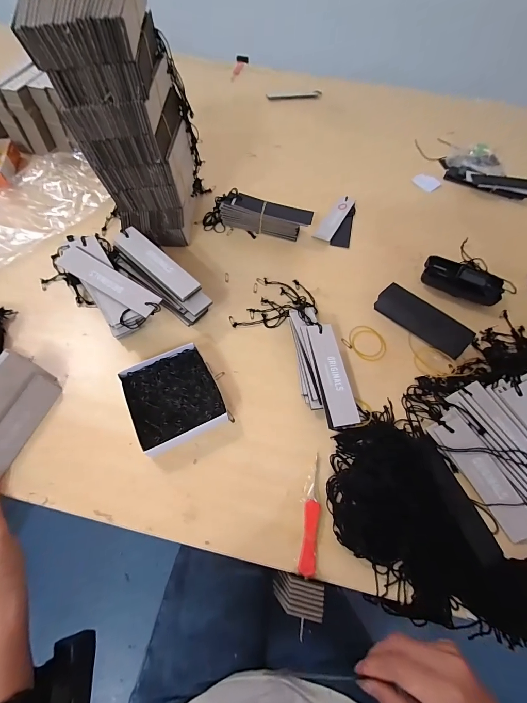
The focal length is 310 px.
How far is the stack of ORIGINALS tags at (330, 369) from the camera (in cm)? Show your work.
Edge pixels: (306, 309), (344, 428)
Actual size ≈ 15.6 cm
Apparent size = sqrt((344 - 306)^2 + (428 - 309)^2) = 125 px
Depth = focal length * actual size / apparent size = 310 * 15.6 / 125 = 38.7 cm
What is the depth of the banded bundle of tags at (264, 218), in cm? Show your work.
Edge pixels: (212, 208), (311, 223)
Actual size ≈ 16.5 cm
Apparent size = sqrt((311 - 212)^2 + (223 - 208)^2) = 100 px
Depth = focal length * actual size / apparent size = 310 * 16.5 / 100 = 51.1 cm
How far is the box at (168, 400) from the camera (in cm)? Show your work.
Edge pixels: (130, 418), (215, 380)
Actual size ≈ 10.9 cm
Apparent size = sqrt((215 - 130)^2 + (418 - 380)^2) = 93 px
Depth = focal length * actual size / apparent size = 310 * 10.9 / 93 = 36.3 cm
